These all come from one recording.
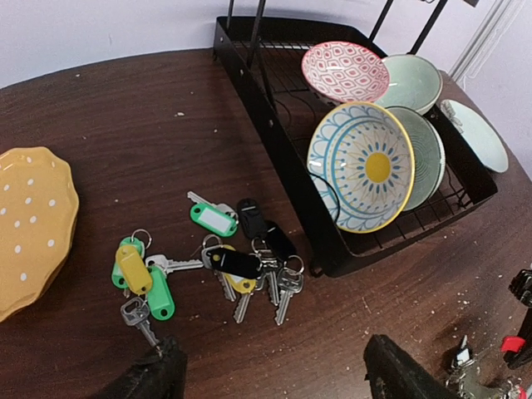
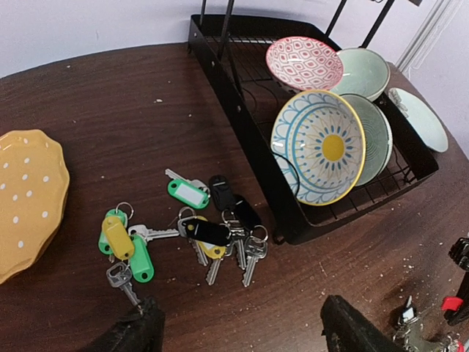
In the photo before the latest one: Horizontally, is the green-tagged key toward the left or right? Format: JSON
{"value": "left"}
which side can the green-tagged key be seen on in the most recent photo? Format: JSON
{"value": "left"}
